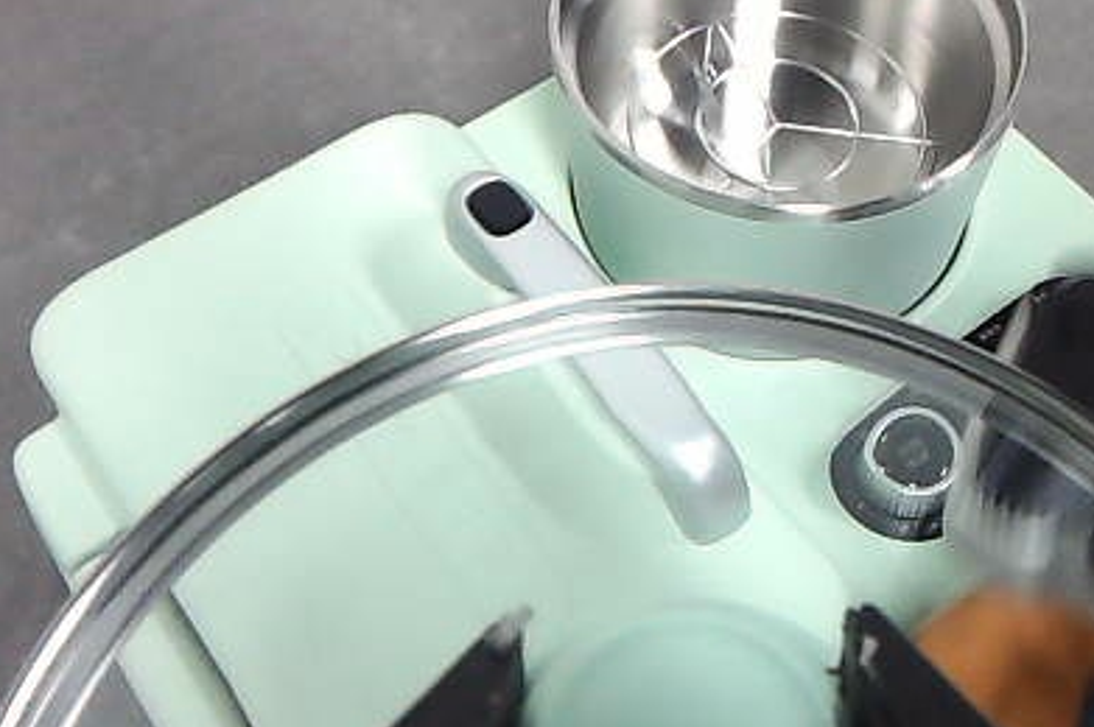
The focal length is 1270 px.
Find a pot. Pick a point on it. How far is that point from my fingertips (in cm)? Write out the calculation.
Where the fingertips would meet: pixel (694, 658), depth: about 12.3 cm
Pot: pixel (790, 74), depth: about 47.5 cm
Forward = object depth - fingertip depth = 47.5 - 12.3 = 35.2 cm
Right of the fingertips: about 3.9 cm
Down from the fingertips: about -13.4 cm
Total distance = sqrt(forward^2 + right^2 + down^2) = sqrt(35.2^2 + 3.9^2 + (-13.4)^2) = 37.9 cm
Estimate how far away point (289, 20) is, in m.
0.60
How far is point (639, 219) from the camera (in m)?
0.41
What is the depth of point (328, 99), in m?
0.58
